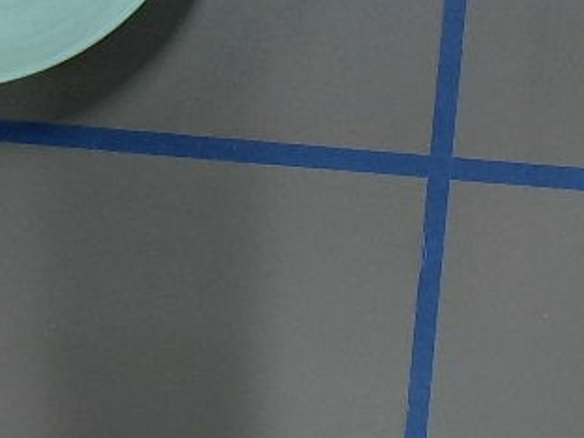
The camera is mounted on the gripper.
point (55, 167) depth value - 41 centimetres
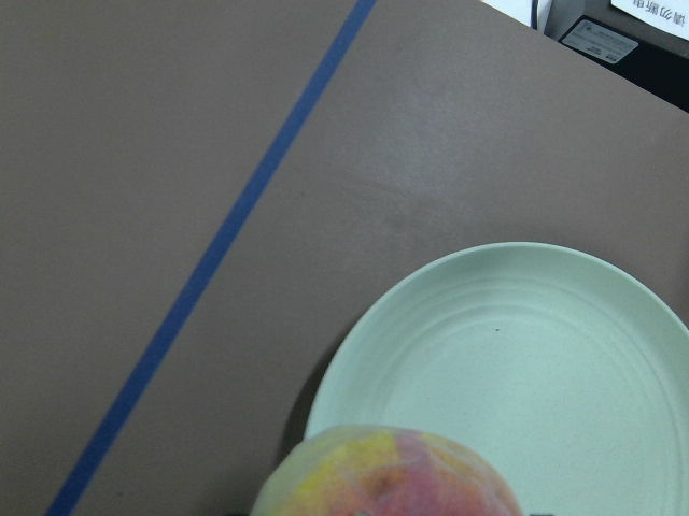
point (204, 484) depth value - 23 centimetres
